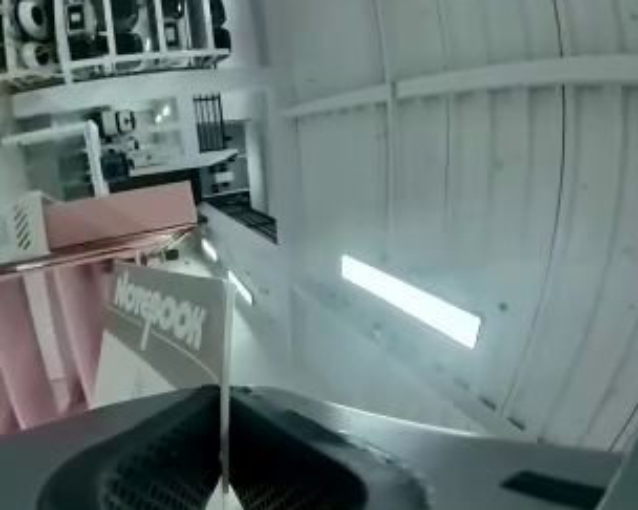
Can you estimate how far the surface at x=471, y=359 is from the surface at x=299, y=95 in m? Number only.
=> 2.88
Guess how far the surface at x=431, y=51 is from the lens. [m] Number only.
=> 1.87
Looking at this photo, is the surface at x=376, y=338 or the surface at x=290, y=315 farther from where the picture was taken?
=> surface at x=290, y=315
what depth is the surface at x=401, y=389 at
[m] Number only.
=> 2.88
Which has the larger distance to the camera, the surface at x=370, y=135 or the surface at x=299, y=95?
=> surface at x=299, y=95
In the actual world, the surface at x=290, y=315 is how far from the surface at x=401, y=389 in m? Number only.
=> 1.75
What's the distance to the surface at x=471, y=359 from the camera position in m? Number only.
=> 2.20
